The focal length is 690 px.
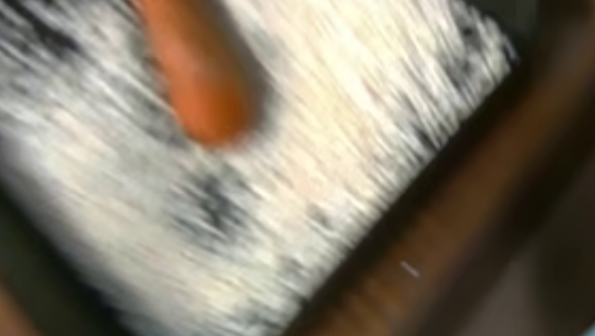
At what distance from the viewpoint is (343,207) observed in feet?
0.80

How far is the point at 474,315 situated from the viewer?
0.701 feet

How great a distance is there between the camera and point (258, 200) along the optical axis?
0.26 metres

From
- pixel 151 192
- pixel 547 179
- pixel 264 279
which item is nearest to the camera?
pixel 547 179

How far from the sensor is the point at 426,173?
0.24 meters

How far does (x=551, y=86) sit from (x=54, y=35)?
21.0 cm

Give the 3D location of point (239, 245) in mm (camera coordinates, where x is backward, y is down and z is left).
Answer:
(-255, 28, 20)

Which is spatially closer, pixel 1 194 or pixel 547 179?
pixel 547 179

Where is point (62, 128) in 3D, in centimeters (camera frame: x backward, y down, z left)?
(-30.3, -1.5, 9.2)

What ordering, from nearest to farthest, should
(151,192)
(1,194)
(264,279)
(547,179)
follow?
(547,179)
(264,279)
(151,192)
(1,194)

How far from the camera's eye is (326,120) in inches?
10.13

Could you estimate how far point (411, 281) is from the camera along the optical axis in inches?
8.93

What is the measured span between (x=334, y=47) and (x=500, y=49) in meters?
0.06

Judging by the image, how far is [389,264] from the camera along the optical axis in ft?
0.76

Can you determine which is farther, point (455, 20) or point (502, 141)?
point (455, 20)

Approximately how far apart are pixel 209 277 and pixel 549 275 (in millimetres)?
120

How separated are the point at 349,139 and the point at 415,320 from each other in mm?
70

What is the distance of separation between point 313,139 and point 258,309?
64 mm

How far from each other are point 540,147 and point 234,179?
0.11 metres

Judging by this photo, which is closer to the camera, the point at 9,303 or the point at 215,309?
the point at 215,309

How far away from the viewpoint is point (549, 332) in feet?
0.66

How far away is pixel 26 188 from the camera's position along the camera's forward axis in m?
0.30

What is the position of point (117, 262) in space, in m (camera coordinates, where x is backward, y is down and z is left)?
(-0.273, 0.036, 0.065)
